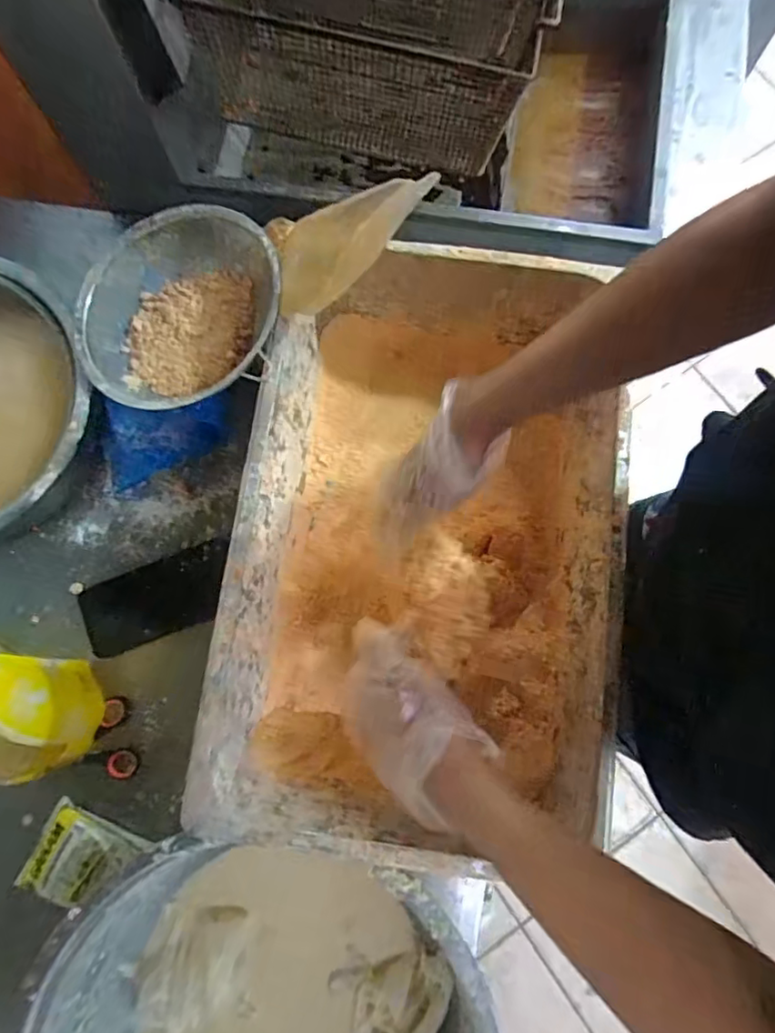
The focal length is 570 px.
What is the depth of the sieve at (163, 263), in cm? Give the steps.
Edges: (175, 206), (174, 410)
Actual size ≈ 20.0 cm
Size in the image = √((175 − 174)² + (410 − 206)²) = 204 px
Distance = focal length × actual size ÷ size in the image = 570 × 20.0 ÷ 204 = 55.9 cm
